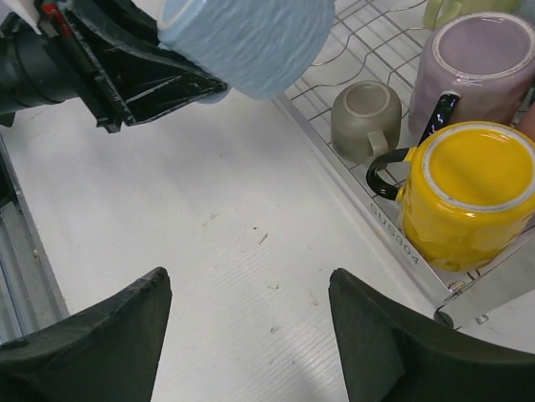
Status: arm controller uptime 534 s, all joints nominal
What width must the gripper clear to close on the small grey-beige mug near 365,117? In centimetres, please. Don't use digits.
Six centimetres
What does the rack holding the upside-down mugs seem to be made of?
The rack seems to be made of metal wire.
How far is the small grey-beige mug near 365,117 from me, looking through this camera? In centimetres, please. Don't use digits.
Thirty-two centimetres
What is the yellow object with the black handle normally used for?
Drinking hot beverages
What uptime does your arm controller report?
My arm controller reports an uptime of 534 s.
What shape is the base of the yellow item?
Its base is round.
